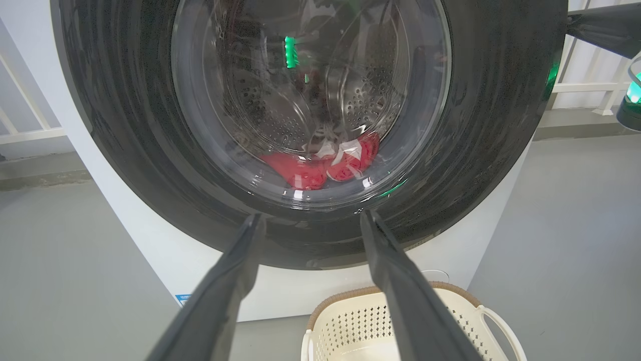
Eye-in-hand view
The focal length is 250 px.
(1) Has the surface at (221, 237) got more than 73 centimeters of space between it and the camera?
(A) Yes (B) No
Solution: (B)
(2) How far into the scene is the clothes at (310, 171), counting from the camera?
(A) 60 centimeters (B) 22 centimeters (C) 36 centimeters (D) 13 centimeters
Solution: (C)
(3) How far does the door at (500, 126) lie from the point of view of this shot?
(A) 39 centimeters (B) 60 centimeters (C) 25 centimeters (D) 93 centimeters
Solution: (C)
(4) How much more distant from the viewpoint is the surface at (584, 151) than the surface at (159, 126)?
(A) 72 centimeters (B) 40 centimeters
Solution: (A)
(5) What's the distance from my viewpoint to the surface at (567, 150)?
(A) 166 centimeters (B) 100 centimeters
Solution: (B)
